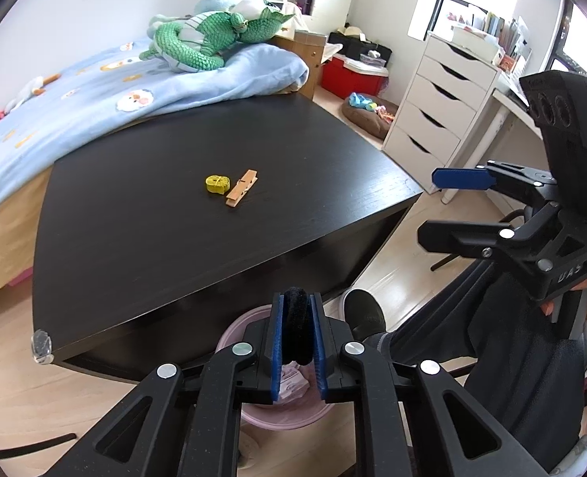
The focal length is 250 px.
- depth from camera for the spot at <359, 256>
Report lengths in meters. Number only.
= 0.510
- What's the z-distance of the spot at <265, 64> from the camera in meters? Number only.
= 0.490
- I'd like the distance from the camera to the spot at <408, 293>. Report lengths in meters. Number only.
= 0.693
